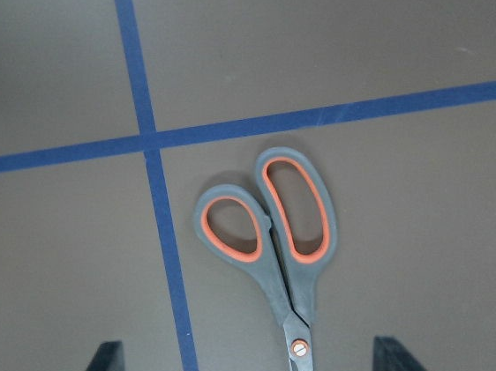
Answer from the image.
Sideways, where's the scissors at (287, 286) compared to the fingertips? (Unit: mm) 31 mm right, roughly.
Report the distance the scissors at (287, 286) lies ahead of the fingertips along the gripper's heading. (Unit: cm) The scissors at (287, 286): 9.0 cm.
